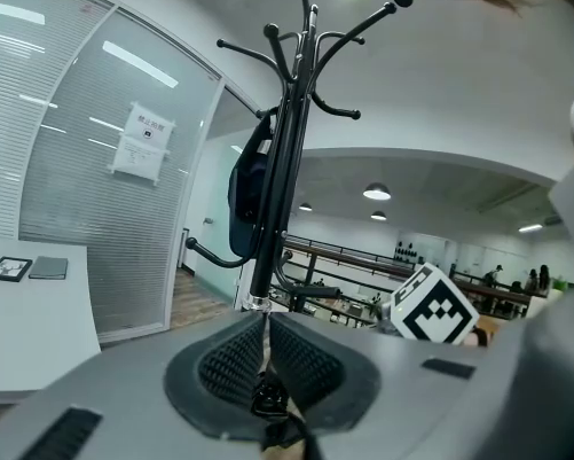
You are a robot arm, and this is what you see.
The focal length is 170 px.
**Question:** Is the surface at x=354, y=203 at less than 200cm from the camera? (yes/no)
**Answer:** No

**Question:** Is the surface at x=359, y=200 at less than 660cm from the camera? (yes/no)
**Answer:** Yes

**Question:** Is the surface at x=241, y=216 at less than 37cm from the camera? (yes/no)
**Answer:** Yes

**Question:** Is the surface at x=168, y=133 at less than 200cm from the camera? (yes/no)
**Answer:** Yes

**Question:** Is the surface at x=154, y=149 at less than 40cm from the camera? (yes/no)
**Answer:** No

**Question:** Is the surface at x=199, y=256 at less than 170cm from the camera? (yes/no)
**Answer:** No

